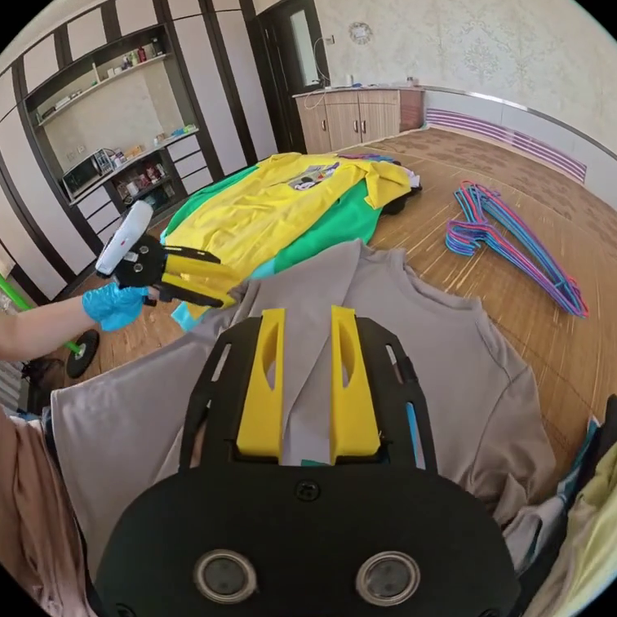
### What's the depth to pixel (385, 134) (mm)? Number only.
1555

### Estimate depth: pixel (272, 420). Give it in mm. Number only.
65

### Depth to pixel (344, 246), please. Give it in mm. Number only.
453

### Can you tell how far pixel (219, 172) is from the camera (mm)? Number only.
2824

### dist pixel (304, 191) to pixel (219, 172) (mm)? Number only.
3020

### distance from camera to pixel (463, 212) (mm)? Number only.
567

### From pixel (463, 212), how far is pixel (344, 246) (mm)? Number only.
451

